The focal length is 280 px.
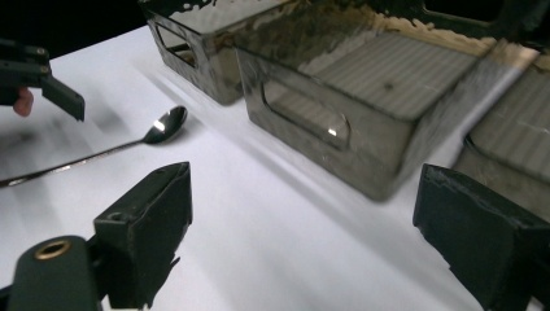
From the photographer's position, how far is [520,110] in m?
0.244

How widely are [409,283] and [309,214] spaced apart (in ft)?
0.235

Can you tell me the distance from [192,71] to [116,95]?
0.104 meters

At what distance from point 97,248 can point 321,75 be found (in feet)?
0.953

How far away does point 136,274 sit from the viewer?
0.203 feet

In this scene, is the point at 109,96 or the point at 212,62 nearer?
the point at 212,62

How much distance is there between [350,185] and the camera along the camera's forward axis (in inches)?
8.18

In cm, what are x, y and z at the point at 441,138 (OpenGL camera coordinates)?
(12.7, 1.3, -21.3)

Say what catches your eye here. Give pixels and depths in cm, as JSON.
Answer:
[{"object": "spoon", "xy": [162, 127], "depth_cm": 25.9}]

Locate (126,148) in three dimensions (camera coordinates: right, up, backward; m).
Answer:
(-0.140, 0.007, -0.265)

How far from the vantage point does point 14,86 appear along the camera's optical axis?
0.780ft

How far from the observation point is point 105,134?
0.282 m

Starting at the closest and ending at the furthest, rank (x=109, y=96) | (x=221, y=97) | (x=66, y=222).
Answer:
1. (x=66, y=222)
2. (x=221, y=97)
3. (x=109, y=96)

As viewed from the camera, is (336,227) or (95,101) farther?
(95,101)

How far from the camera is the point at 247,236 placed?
0.621 feet

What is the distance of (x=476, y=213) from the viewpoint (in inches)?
2.74

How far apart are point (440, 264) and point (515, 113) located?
170 millimetres

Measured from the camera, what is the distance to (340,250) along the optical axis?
17.6 cm
